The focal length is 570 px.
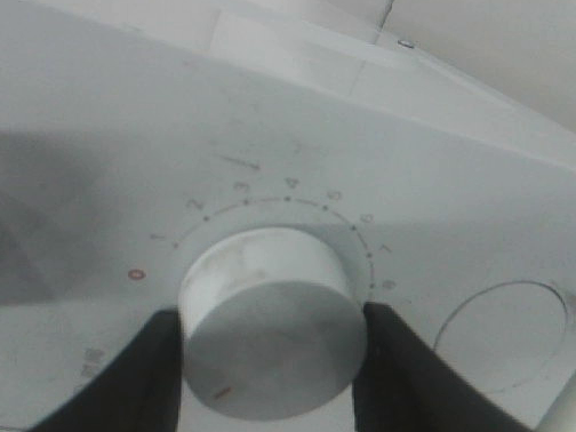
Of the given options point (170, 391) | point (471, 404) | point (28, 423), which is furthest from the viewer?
point (28, 423)

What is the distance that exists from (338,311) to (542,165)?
56mm

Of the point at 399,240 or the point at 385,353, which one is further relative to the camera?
the point at 399,240

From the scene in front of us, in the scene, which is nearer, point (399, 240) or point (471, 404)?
point (471, 404)

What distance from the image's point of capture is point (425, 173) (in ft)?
0.388

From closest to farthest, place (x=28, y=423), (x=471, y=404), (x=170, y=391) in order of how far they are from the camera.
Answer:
(x=471, y=404) < (x=170, y=391) < (x=28, y=423)

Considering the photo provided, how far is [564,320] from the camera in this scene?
0.481 feet

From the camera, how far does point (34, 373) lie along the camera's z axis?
4.77 inches

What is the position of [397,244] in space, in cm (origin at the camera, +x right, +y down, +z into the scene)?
(2.4, 0.6, 12.5)

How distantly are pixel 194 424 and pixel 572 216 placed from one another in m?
0.099

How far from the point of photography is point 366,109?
10.9cm

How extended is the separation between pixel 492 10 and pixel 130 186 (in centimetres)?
21.2

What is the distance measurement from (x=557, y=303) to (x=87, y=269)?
110 mm

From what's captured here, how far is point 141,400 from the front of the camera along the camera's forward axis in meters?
0.084

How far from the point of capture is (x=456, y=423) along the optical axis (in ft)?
0.259

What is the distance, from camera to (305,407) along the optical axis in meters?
0.113

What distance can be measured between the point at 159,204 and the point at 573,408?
0.140 m

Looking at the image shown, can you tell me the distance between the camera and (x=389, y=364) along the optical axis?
0.318 feet

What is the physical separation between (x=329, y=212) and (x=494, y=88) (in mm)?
157

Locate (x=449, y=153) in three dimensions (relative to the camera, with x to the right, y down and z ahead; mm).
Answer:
(33, -13, 117)

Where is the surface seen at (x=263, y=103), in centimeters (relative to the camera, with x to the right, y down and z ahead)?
(-0.5, -2.1, 10.4)

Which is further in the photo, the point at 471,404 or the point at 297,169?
the point at 297,169

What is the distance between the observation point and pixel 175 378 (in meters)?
0.109
